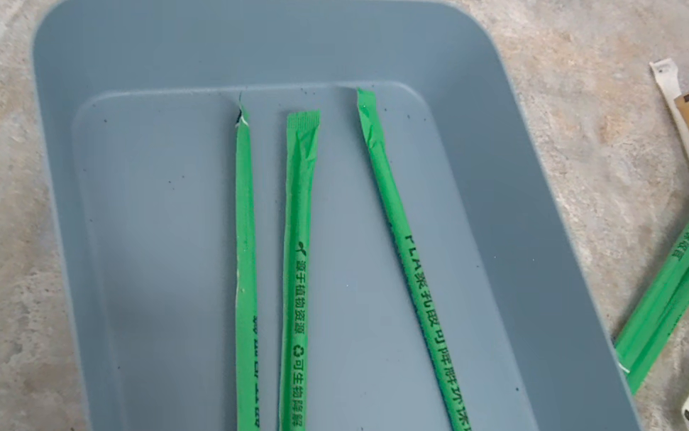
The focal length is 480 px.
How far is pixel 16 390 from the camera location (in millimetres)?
133

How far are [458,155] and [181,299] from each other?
14.3 cm

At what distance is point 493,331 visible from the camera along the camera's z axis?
21.6 cm

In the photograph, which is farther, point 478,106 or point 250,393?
point 478,106

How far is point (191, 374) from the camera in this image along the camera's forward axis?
153mm

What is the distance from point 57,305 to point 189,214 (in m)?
0.054

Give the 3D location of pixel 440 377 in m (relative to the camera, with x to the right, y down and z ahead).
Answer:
(0.037, 0.061, 0.191)

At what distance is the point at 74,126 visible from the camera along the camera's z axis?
0.169 m

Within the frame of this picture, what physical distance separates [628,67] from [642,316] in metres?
0.161

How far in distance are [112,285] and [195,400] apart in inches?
1.82

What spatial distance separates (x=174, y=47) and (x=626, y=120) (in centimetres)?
27.3

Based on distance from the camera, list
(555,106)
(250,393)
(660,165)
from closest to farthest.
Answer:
(250,393), (555,106), (660,165)

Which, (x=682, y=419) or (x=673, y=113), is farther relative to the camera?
(x=673, y=113)

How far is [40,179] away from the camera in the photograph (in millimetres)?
159

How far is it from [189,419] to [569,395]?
15.1 cm

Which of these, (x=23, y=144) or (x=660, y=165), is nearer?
(x=23, y=144)

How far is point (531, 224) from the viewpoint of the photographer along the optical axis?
209mm

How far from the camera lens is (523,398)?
0.210 m

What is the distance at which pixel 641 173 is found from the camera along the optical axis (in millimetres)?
310

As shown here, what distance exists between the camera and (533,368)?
0.210 m

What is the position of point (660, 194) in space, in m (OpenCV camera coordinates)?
(0.182, -0.009, 0.311)

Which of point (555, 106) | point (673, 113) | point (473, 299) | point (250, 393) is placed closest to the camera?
point (250, 393)

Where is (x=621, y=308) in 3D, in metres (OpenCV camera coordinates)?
(0.139, 0.046, 0.261)
